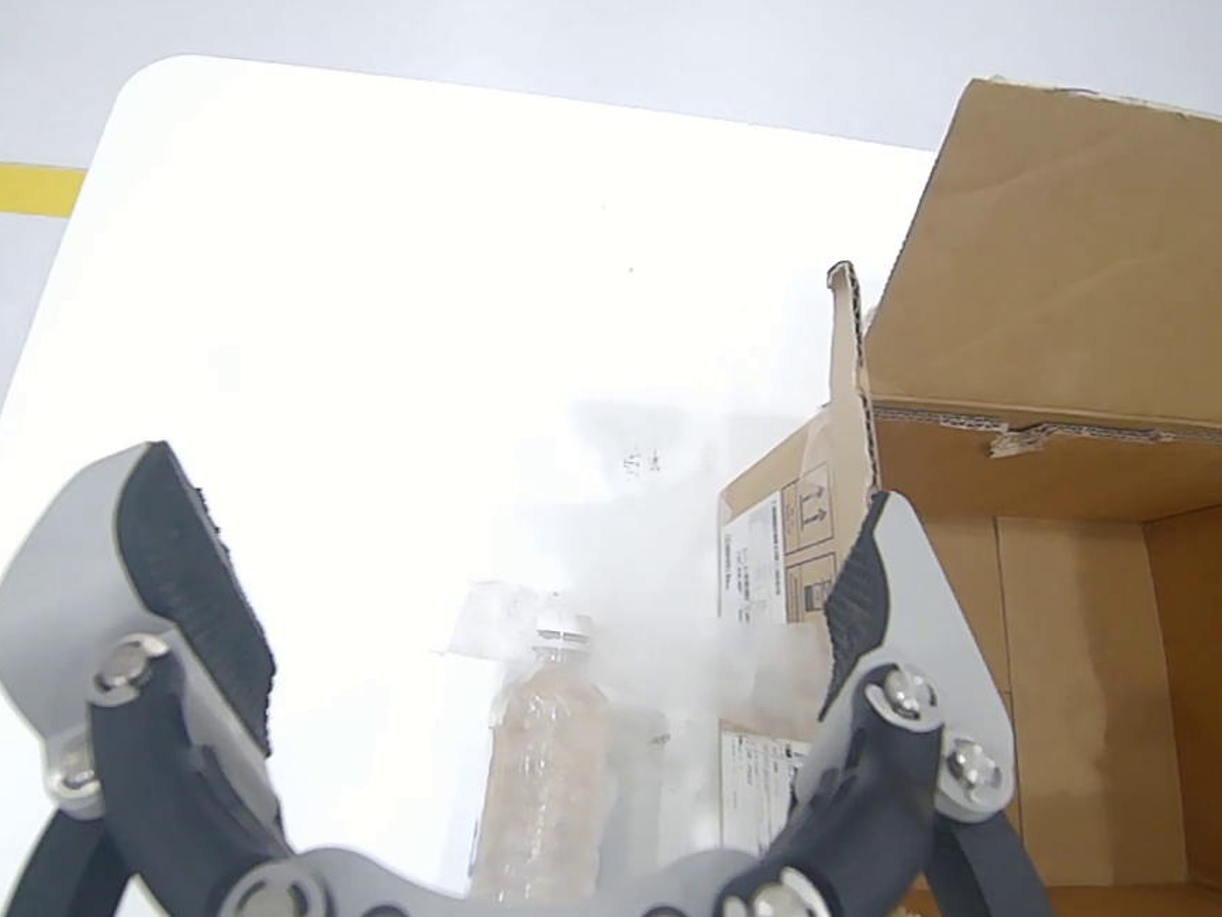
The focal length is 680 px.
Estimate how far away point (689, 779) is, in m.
0.384
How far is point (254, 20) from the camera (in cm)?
126.5
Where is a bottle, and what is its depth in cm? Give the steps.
Location: (539, 828)
Endpoints: (492, 751), (607, 768)
Size in pixels = √((607 − 492)² + (768 − 751)²) = 116 px
Actual size ≈ 6.7 cm
Distance from the camera = focal length × actual size / size in pixels = 680 × 6.7 / 116 = 39.3 cm
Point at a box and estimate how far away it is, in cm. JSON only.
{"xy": [1153, 373], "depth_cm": 25.1}
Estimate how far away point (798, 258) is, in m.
0.477
